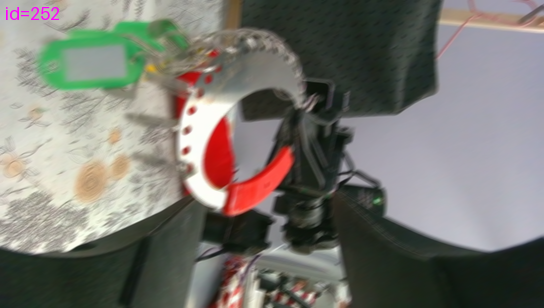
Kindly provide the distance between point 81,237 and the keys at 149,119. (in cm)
15.5 cm
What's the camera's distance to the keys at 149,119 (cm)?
35.3 cm
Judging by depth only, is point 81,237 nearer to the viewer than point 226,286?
yes
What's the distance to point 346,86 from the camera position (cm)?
53.4 cm
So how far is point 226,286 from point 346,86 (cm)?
63.9 cm
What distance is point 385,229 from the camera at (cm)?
8.9 cm
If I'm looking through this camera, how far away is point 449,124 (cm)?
67.8 cm
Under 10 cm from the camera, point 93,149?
no
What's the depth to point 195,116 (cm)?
11.5 cm
